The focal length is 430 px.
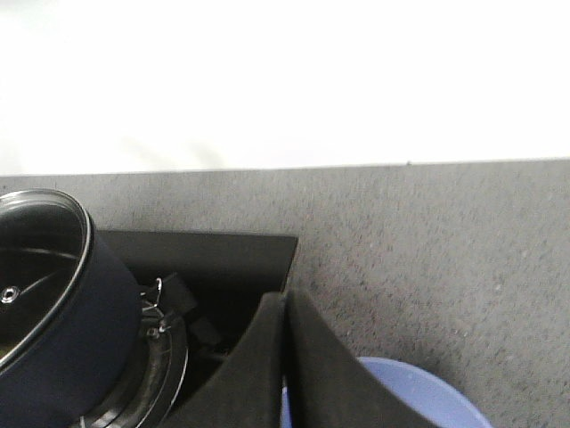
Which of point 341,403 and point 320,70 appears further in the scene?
point 320,70

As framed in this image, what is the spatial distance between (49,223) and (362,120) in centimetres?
31.3

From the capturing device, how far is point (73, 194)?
1.939 ft

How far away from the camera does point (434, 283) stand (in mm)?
367

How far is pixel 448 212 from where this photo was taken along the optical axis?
412mm

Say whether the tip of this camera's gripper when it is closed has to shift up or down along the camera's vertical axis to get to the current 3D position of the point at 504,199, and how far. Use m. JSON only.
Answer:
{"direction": "up", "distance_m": 0.037}

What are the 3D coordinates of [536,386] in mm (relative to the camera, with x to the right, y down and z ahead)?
(166, 122, 294)

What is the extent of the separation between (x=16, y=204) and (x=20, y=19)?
0.851 feet

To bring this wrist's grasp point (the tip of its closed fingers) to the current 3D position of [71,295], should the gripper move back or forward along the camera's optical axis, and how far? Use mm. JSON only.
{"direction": "forward", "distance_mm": 146}

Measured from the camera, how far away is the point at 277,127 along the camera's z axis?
0.503 m

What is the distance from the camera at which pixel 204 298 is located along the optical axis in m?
0.414

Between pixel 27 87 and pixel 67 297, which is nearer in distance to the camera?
pixel 67 297

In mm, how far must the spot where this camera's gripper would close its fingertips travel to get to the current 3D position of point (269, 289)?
288

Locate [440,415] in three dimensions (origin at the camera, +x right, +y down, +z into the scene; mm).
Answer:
(87, 121, 252)

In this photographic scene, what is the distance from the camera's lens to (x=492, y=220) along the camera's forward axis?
0.393 m

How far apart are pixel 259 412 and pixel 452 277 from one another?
1.100ft

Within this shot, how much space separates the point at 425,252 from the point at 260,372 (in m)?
0.340

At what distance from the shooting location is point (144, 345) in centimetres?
37.4

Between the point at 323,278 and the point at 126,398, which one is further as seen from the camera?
the point at 323,278

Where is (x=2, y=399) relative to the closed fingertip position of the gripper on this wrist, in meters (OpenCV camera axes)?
(-0.160, 0.077, 0.126)

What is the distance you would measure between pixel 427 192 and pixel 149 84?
1.078 ft

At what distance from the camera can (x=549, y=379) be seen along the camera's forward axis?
0.295 metres

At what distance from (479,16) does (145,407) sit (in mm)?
416

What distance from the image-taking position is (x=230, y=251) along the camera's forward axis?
445 mm

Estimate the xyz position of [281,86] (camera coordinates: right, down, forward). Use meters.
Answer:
(-0.007, -0.125, 0.461)

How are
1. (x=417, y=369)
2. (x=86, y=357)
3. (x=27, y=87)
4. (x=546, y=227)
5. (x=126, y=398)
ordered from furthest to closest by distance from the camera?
(x=27, y=87) > (x=546, y=227) > (x=126, y=398) > (x=86, y=357) > (x=417, y=369)

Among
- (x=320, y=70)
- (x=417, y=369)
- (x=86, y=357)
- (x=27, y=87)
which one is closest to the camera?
(x=417, y=369)
